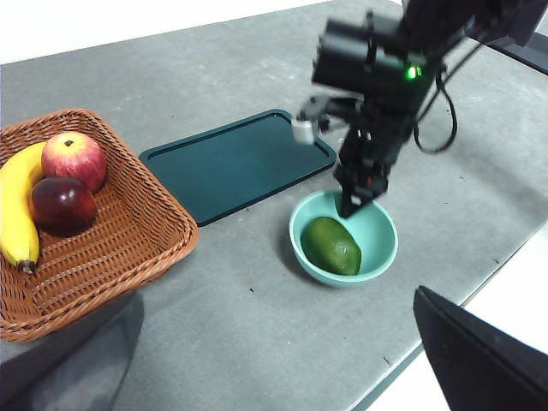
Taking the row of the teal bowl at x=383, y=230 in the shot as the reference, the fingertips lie below it.
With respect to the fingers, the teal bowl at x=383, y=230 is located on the right.
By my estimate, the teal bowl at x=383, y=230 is 459 mm from the camera.
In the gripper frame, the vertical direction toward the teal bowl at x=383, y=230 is down.
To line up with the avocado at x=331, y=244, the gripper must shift right.
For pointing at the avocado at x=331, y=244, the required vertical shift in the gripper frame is down.
